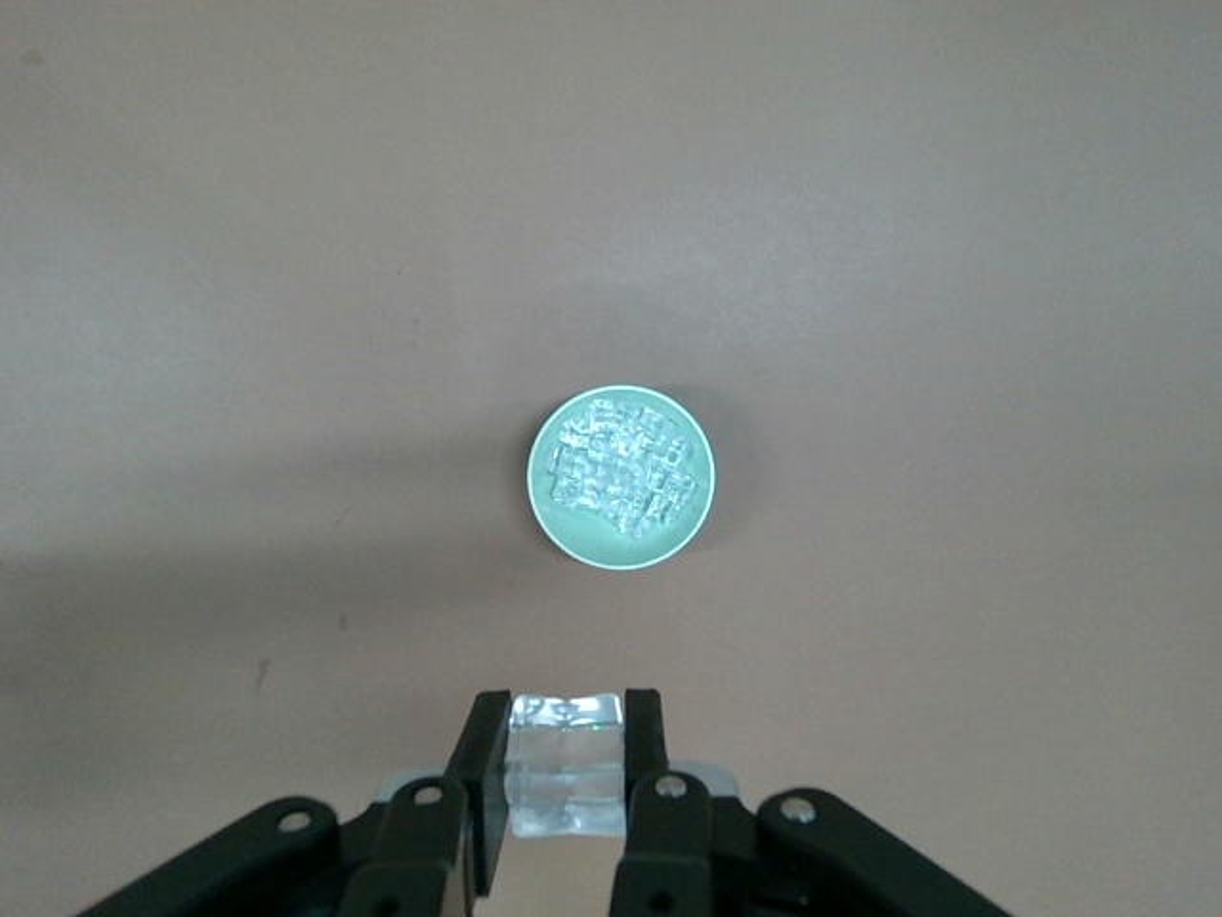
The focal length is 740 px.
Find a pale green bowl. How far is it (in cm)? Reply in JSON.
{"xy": [579, 533], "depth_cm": 56.0}
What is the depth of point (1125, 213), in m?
0.56
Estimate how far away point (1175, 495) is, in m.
0.59
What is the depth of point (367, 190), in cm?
55.2
